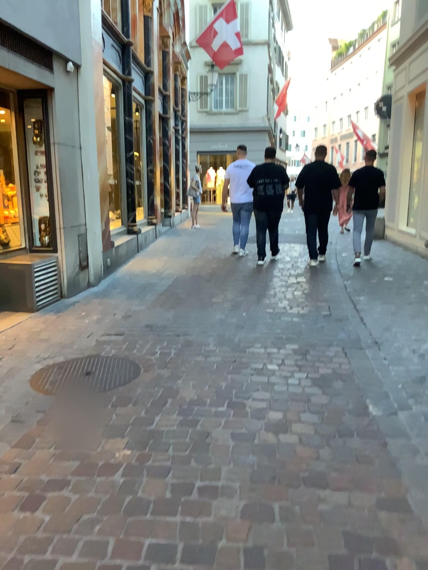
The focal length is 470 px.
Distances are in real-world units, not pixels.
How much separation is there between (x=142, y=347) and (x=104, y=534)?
6.57 feet

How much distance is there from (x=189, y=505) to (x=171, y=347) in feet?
6.07

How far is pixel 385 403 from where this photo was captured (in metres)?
2.68

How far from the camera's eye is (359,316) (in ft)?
14.3

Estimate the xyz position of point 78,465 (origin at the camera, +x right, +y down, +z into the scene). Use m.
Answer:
(-0.60, 0.83, 2.11)

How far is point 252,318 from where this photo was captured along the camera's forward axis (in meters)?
4.32

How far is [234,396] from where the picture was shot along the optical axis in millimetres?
2754

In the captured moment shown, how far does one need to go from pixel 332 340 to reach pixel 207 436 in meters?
1.73

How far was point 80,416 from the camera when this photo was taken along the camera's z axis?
2.57m

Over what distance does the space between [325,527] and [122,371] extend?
5.92ft

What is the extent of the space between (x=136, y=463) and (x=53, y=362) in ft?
4.97

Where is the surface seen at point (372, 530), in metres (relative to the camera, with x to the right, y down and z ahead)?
(0.57, 0.91, 1.71)

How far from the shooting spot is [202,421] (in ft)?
8.13

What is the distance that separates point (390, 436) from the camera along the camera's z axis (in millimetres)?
2342

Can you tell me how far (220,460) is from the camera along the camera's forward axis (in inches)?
83.1

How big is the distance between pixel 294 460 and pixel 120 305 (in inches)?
121

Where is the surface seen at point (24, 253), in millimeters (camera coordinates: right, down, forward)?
(-1977, -261, 4969)

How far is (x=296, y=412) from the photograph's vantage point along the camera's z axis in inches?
101
